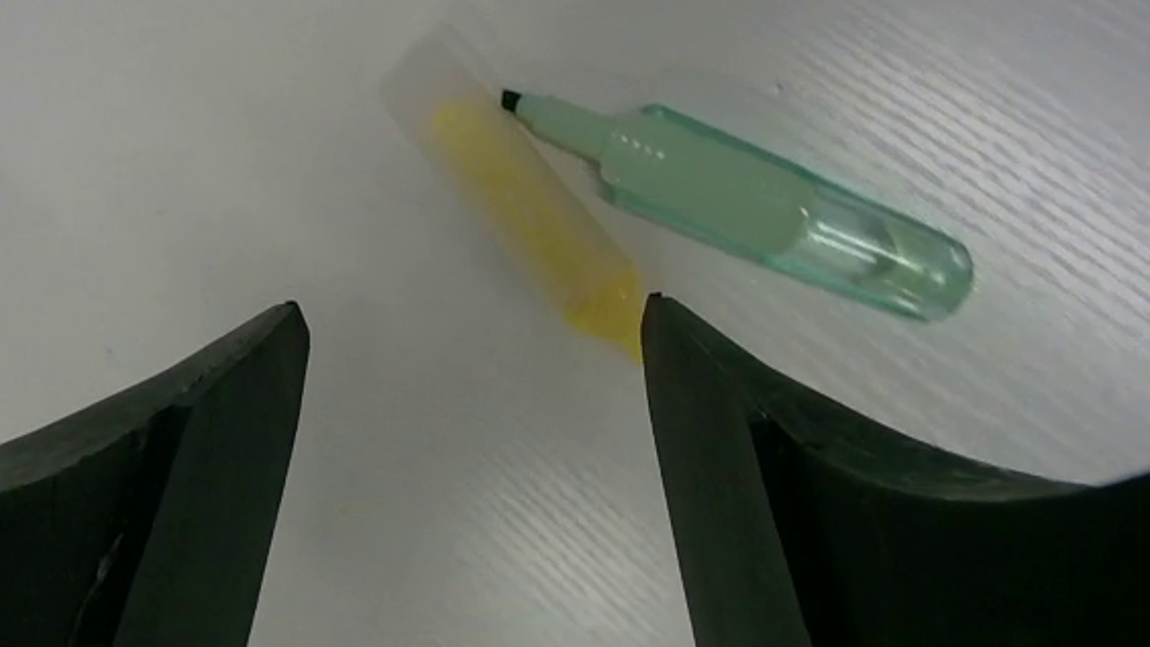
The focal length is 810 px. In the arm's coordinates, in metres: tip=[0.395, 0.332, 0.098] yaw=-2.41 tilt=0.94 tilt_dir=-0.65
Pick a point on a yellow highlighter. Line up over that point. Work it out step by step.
Yellow highlighter: at (441, 103)
Where the gripper would land: (545, 296)
Error right in the image ≈ -0.028 m
Error up in the image ≈ 0.052 m
Image right, in the arm's axes = (cos(yaw), sin(yaw)) = (cos(-2.41), sin(-2.41)) = (-0.744, -0.668)
Image up, in the arm's axes = (-sin(yaw), cos(yaw)) = (0.668, -0.744)
Move = error right · image right + error up · image up = -0.028 · (-0.744, -0.668) + 0.052 · (0.668, -0.744) = (0.056, -0.020) m
Target = tip + move = (0.395, 0.332) + (0.056, -0.020) = (0.451, 0.312) m
Distance to move = √(0.056² + (-0.020)²) = 0.059 m
Lined up before the move (within 0.02 m)? 0.059 ≥ 0.02, so no
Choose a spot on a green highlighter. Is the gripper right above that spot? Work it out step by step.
Green highlighter: at (682, 174)
Where the gripper would land: (545, 296)
Error right in the image ≈ 0.036 m
Error up in the image ≈ 0.030 m
Image right, in the arm's axes = (cos(yaw), sin(yaw)) = (cos(-2.41), sin(-2.41)) = (-0.744, -0.668)
Image up, in the arm's axes = (-sin(yaw), cos(yaw)) = (0.668, -0.744)
Move = error right · image right + error up · image up = 0.036 · (-0.744, -0.668) + 0.030 · (0.668, -0.744) = (-0.007, -0.046) m
Target = tip + move = (0.395, 0.332) + (-0.007, -0.046) = (0.388, 0.286) m
Distance to move = √((-0.007)² + (-0.046)²) = 0.047 m
Lined up (within 0.02 m)? 0.047 ≥ 0.02, so no
